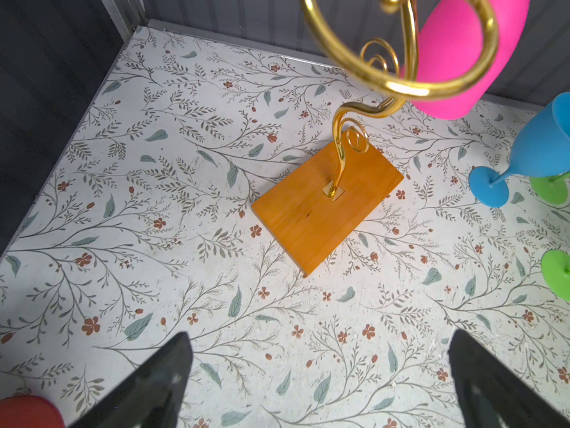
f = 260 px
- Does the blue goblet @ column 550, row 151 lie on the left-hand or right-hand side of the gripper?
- right
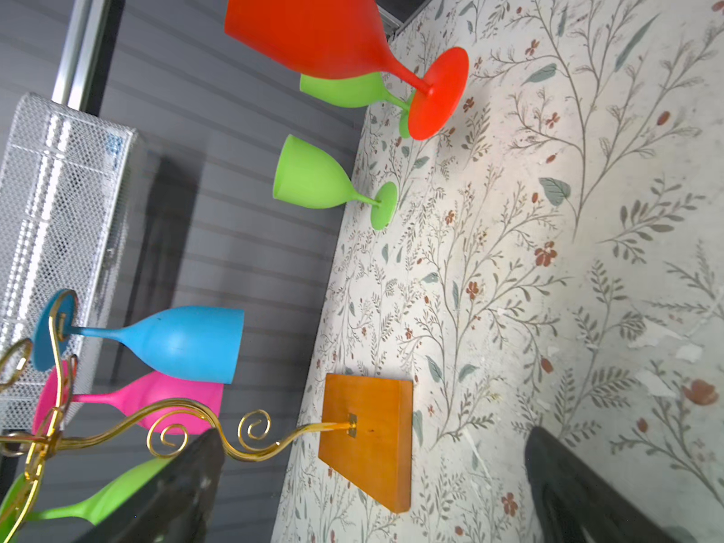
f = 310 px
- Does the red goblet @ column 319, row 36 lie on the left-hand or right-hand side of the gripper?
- left
